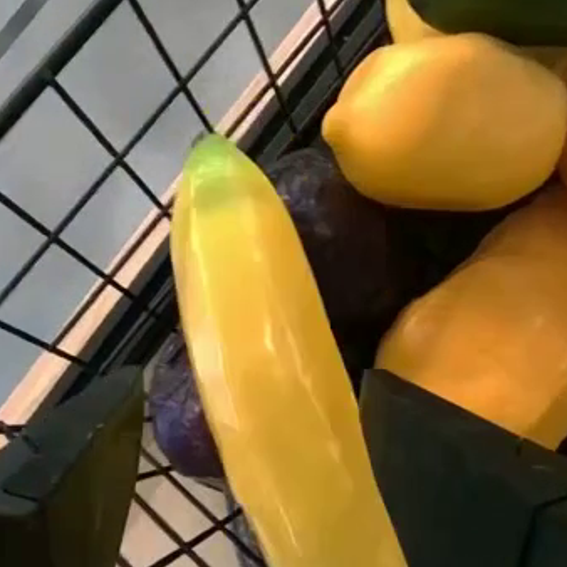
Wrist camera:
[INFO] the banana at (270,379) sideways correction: right by 0.003m
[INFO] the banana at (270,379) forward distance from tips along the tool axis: 0.015m
